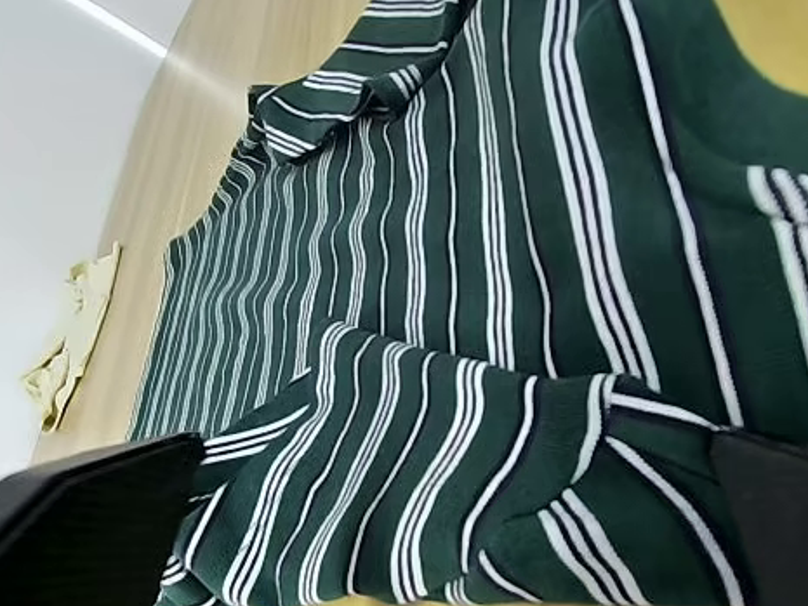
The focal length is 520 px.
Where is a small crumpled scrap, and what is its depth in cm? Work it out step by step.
Location: (70, 339)
Opposite edges: (38, 410), (107, 255)
Size in pixels = √((107 - 38)² + (410 - 255)²) = 170 px
Physical size ≈ 21.0 cm
Distance from the camera = focal length × physical size / size in pixels = 520 × 21.0 / 170 = 64.2 cm
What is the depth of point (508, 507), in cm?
12.8
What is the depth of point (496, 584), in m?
0.129
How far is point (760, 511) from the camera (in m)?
0.078
